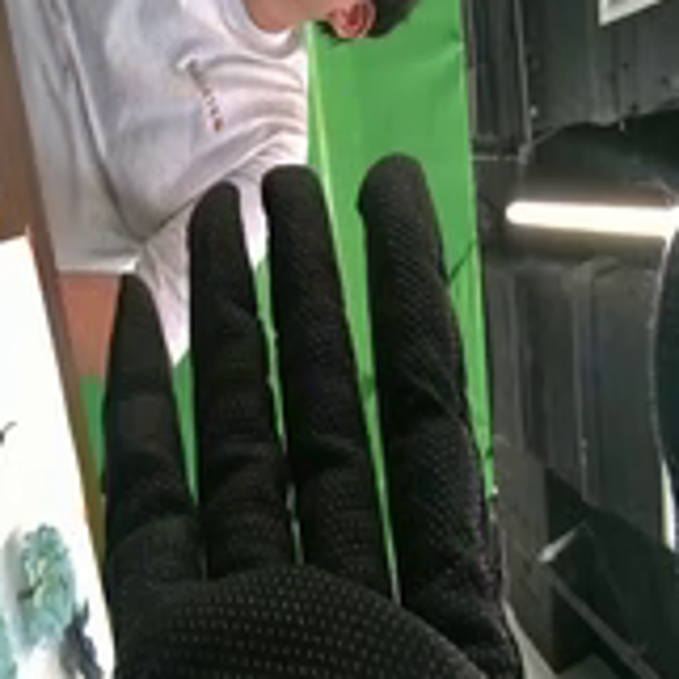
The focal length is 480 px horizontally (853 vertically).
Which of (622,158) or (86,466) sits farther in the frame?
(622,158)

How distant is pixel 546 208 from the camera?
2522 mm

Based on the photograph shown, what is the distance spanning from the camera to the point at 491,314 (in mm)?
3157

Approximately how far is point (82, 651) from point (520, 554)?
348.2 cm

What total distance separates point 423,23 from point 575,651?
9.635ft

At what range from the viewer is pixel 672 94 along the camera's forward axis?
201.0cm

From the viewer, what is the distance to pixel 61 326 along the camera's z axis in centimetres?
44.7

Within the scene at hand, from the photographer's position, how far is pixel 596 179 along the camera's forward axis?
7.782 ft

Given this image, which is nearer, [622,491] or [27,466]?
[27,466]

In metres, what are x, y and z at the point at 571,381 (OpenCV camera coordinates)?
(1.235, 0.130, 2.668)

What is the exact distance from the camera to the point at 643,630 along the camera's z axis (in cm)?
276.7

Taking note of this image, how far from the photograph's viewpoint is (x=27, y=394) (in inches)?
13.46

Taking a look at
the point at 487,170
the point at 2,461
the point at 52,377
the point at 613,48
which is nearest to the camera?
the point at 2,461

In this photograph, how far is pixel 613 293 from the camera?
2.352m

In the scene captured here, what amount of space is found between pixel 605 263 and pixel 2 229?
2.536 m

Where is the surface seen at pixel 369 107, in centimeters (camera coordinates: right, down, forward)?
(8.7, -40.6, 151.2)

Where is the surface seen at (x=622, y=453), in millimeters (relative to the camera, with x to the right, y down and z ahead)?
(1385, 319, 2465)

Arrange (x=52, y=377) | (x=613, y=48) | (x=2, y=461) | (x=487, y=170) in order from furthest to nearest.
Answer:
(x=487, y=170) → (x=613, y=48) → (x=52, y=377) → (x=2, y=461)

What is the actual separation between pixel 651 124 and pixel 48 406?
237.0 centimetres

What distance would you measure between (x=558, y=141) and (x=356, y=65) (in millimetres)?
1480

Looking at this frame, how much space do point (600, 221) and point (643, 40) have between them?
1.432ft

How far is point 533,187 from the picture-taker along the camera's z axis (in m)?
2.714

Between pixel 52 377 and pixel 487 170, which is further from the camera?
pixel 487 170
